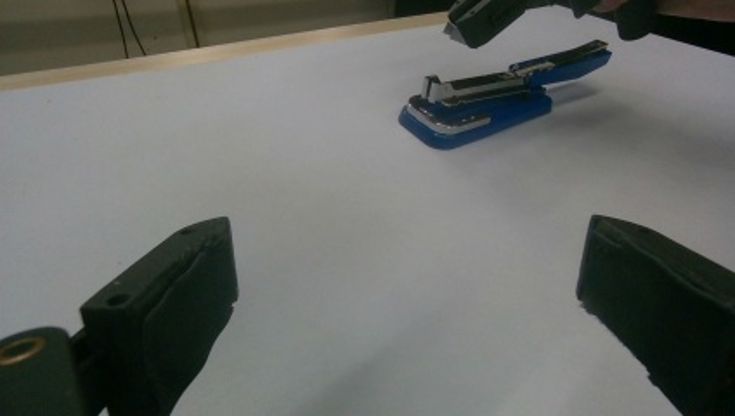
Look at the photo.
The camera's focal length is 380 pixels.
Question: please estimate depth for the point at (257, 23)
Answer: The depth is 1.442 m.

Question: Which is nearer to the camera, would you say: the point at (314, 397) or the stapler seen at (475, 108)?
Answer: The point at (314, 397) is nearer.

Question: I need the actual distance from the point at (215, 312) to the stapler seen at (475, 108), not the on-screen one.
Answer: Close to 0.250 m.

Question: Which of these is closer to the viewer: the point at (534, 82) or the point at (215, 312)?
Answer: Pretty sure it's the point at (215, 312).

